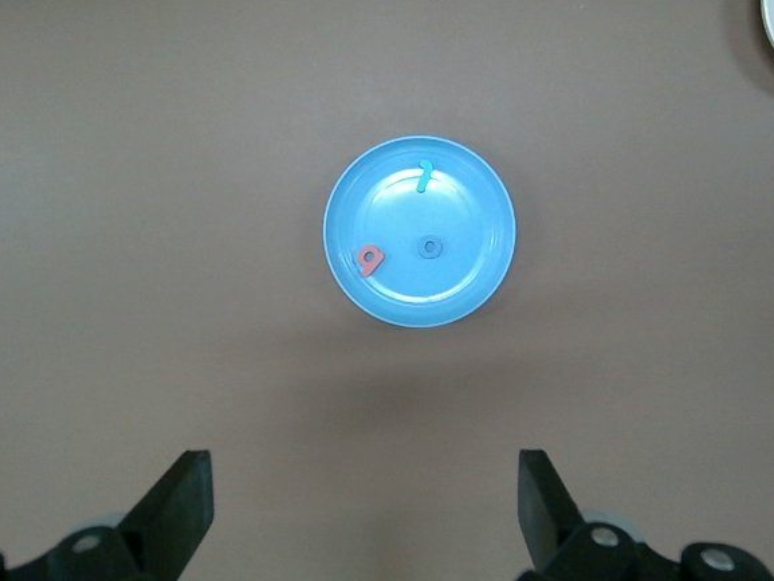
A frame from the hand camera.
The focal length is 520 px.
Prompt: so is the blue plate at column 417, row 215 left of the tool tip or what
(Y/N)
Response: N

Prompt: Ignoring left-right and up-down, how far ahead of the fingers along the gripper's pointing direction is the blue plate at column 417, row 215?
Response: 0.396 metres

